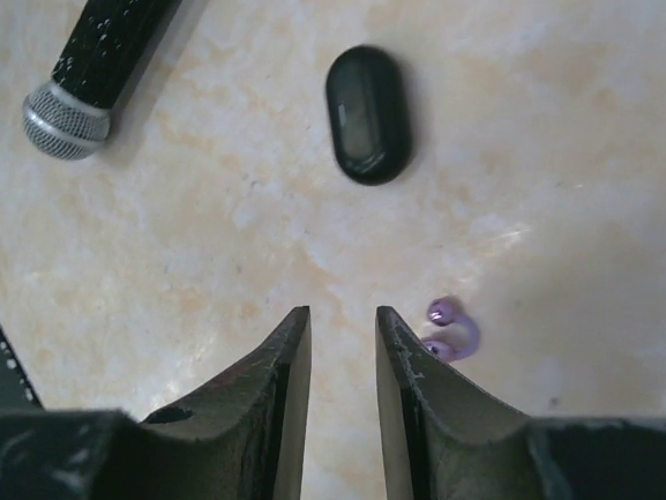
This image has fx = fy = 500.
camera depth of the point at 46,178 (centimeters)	39.7
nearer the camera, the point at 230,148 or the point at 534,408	point at 534,408
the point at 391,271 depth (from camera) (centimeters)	24.8
